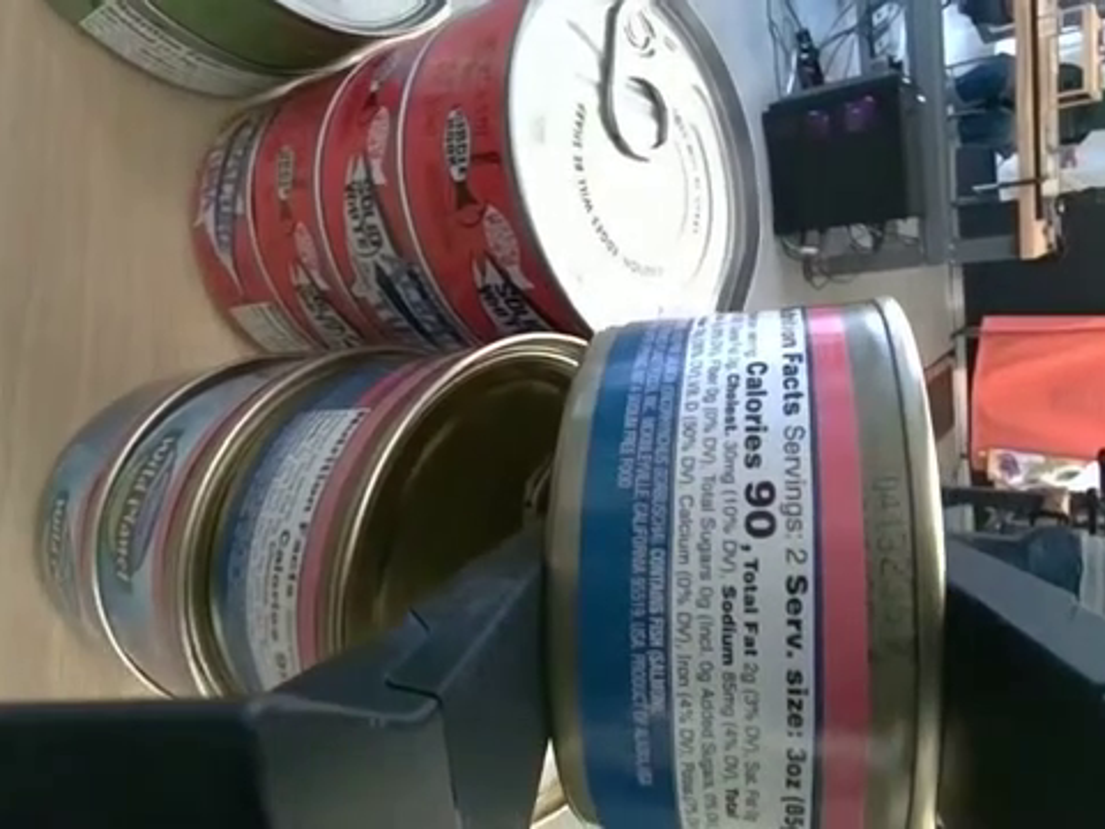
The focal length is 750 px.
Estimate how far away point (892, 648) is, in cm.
7.9
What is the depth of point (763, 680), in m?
0.079
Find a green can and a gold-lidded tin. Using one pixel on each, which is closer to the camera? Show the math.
Green can: at (224, 47), depth ≈ 17.2 cm
Gold-lidded tin: at (747, 549), depth ≈ 8.1 cm
Compare the depths: 8.1 < 17.2
Closer to the camera: gold-lidded tin
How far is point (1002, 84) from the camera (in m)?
2.759
